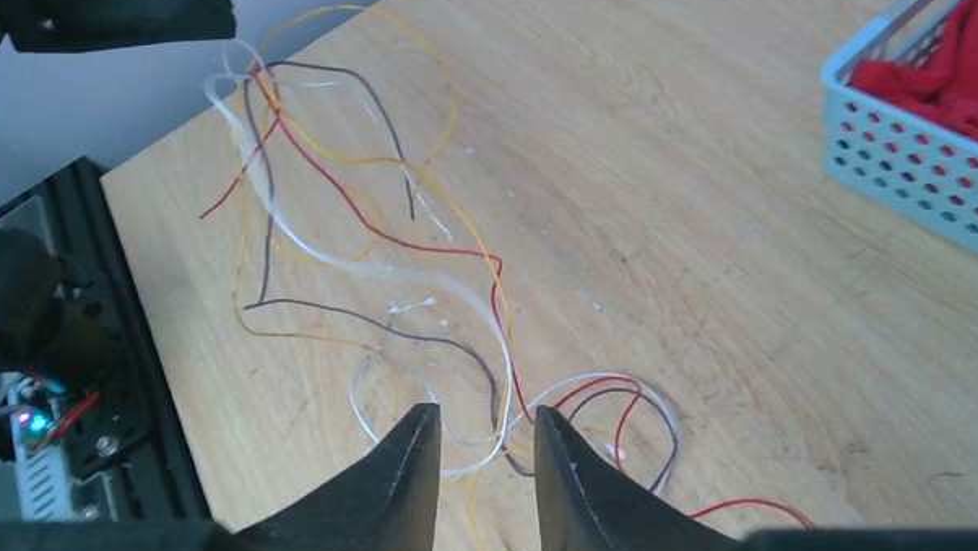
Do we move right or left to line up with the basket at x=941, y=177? right
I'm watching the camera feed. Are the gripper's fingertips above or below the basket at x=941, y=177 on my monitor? below
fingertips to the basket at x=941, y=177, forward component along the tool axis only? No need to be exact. 9 inches
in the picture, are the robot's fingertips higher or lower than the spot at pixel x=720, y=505 higher
